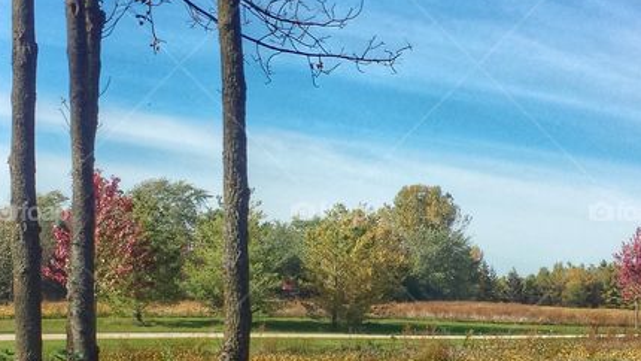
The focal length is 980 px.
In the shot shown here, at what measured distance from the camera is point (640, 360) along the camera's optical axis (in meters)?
21.2

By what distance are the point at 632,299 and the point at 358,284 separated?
20210mm

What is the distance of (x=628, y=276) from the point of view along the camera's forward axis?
47.9m

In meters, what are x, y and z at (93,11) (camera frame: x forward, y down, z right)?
(7.52, -1.31, -1.76)

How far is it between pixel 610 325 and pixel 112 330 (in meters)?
18.6

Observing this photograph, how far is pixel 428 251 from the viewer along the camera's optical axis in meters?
55.8

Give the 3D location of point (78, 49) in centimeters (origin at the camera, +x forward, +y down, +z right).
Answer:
(716, -96, -178)

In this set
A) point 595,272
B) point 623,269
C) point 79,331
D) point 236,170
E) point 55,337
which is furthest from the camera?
point 595,272

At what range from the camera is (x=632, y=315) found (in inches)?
1842

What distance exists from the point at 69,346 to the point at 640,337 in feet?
78.8

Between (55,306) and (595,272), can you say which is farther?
(595,272)

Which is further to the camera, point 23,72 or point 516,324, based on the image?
point 516,324

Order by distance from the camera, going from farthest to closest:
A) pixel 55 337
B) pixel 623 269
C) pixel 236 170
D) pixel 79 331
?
pixel 623 269 > pixel 55 337 > pixel 79 331 > pixel 236 170

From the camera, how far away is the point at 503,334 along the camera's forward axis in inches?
1211

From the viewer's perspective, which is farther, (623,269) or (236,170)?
(623,269)

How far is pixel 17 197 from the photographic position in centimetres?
716

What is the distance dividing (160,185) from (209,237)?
21.5 m

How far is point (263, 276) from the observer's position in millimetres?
28987

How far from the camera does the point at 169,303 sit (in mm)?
39371

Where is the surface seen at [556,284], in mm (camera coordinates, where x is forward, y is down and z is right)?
(62441, 6557, 14949)

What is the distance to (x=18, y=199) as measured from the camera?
714 cm

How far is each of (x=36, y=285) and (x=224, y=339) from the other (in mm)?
2285

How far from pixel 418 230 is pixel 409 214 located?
8.72 meters
